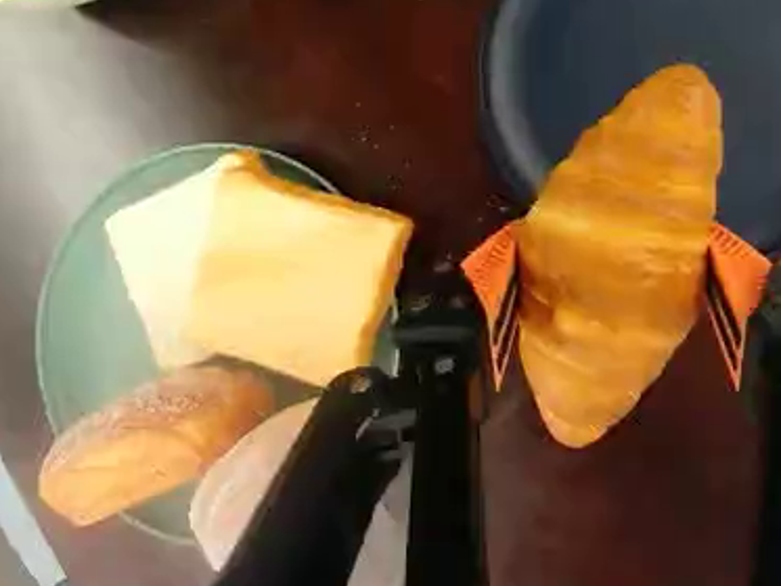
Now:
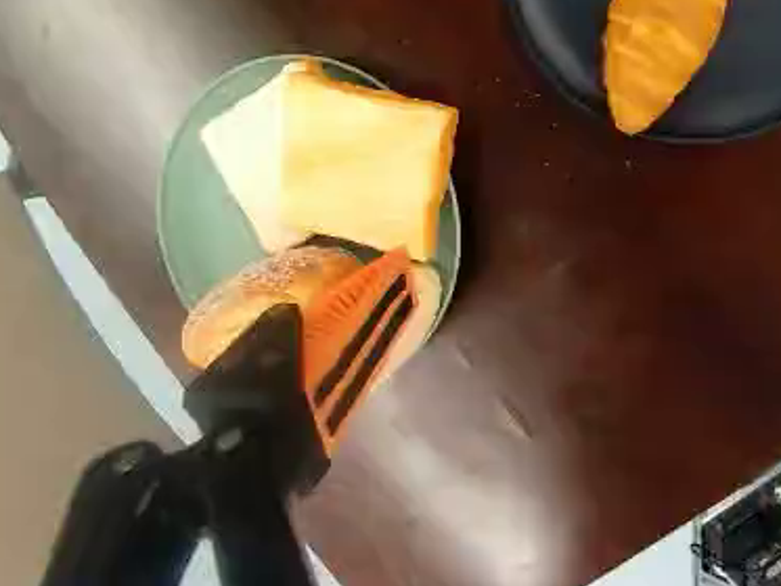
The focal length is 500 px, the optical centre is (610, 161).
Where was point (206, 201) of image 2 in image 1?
[99, 301]
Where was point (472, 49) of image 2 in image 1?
[436, 153]
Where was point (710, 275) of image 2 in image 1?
[680, 422]
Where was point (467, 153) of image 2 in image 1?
[418, 267]
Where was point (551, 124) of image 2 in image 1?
hidden
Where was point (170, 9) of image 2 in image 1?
[100, 80]
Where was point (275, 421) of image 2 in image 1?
on the gripper
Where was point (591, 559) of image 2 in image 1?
out of view
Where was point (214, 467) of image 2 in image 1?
on the gripper
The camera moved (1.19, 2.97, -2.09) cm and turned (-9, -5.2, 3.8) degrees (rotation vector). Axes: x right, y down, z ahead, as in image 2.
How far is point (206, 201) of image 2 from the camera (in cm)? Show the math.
Match in image 1: (99, 301)
Lens distortion: too large to triangulate
Depth by eye ≈ 39.6 cm
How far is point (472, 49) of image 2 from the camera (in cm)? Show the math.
Match in image 1: (436, 153)
Lens distortion: small
Without the rotation = (436, 153) rotated by (9, 5.2, -3.8) degrees = (481, 85)
Disparity in y = 85 - 49 = 36 px
Pixels from centre = 85 - 161 = -76 px
Depth = (focal length * move down - pixels from centre * move ahead) / disparity = (500 * 2.97 - (-76) * (-2.09)) / 36 = (1485 - 158.84) / 36 = 1326.16 / 36 = 36.8 cm
